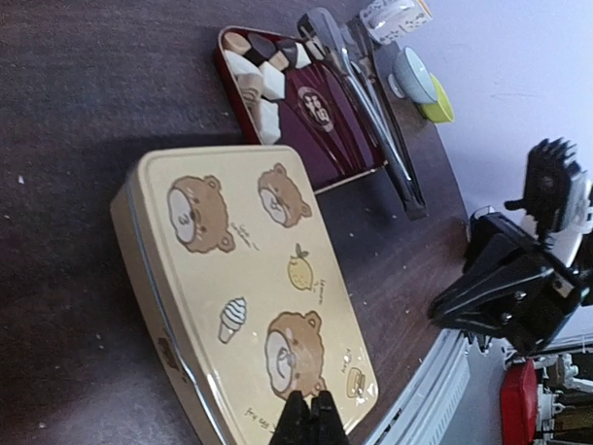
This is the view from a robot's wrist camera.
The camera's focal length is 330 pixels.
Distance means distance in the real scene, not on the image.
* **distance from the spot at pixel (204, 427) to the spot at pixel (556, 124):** 80 centimetres
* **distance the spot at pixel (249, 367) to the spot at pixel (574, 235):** 22 centimetres
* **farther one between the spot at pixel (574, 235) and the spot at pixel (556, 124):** the spot at pixel (556, 124)
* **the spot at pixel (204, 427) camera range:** 15 centimetres
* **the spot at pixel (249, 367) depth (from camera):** 15 centimetres
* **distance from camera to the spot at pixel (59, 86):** 16 centimetres
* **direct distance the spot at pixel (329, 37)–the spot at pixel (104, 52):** 22 centimetres
